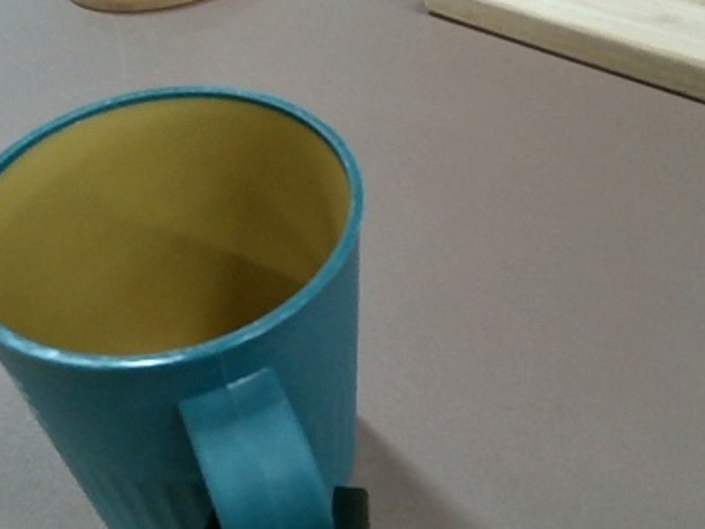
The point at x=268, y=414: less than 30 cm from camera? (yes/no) yes
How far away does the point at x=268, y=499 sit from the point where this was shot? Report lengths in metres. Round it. 0.12 m
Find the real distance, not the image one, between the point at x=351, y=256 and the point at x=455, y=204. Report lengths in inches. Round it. 6 in
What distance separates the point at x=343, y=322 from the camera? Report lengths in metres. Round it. 0.15 m
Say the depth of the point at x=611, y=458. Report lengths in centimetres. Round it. 21 cm
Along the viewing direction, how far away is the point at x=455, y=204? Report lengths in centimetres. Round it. 29 cm
